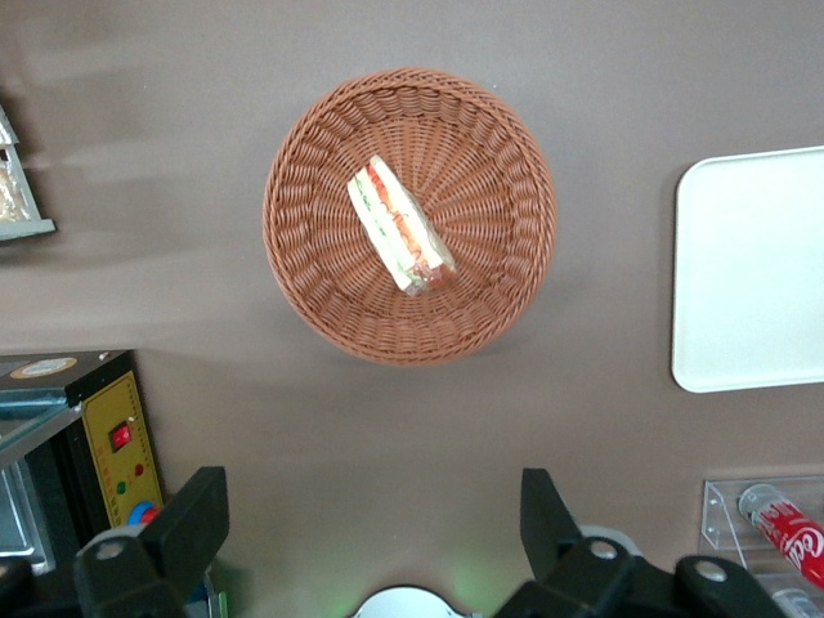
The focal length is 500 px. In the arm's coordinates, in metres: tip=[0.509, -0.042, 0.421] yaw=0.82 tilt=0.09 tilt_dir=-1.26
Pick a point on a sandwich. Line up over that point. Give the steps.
Sandwich: pixel (399, 225)
Spot straight below the gripper: (413, 296)
Gap right in the image: about -0.013 m
Gap up in the image: about 0.061 m
Image right, in the arm's axes = (cos(yaw), sin(yaw)) = (cos(0.82), sin(0.82)) = (0.682, 0.731)
Image up, in the arm's axes = (-sin(yaw), cos(yaw)) = (-0.731, 0.682)
Move = gap right * image right + gap up * image up = -0.013 * (0.682, 0.731) + 0.061 * (-0.731, 0.682) = (-0.053, 0.032) m
Target = tip + move = (0.509, -0.042) + (-0.053, 0.032) = (0.456, -0.010) m
Distance to move = sqrt((-0.053)^2 + 0.032^2) = 0.062 m
Already lined up (within 0.02 m)? 0.062 >= 0.02, so no
